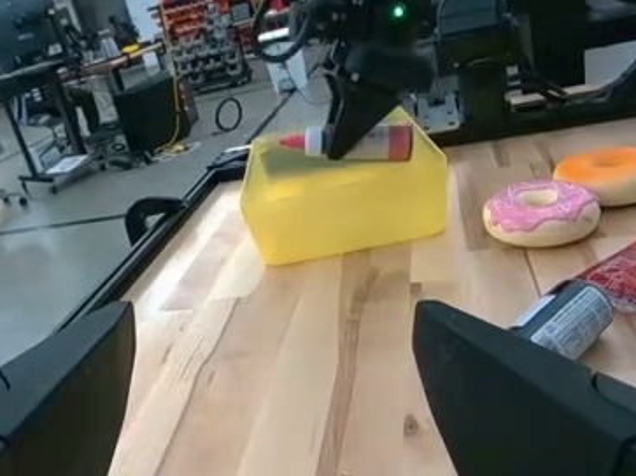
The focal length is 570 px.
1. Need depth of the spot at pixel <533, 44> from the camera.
1037 millimetres.
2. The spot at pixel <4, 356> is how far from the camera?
2229 millimetres.
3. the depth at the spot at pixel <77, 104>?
4741 millimetres.
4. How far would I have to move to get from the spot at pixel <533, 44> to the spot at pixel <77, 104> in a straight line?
4549 millimetres.
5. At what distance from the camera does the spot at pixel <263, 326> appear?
445 millimetres.
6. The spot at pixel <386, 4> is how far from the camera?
471 millimetres.
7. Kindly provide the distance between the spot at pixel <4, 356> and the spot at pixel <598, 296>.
2434 millimetres.
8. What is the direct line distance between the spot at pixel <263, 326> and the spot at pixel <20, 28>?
4558 millimetres.
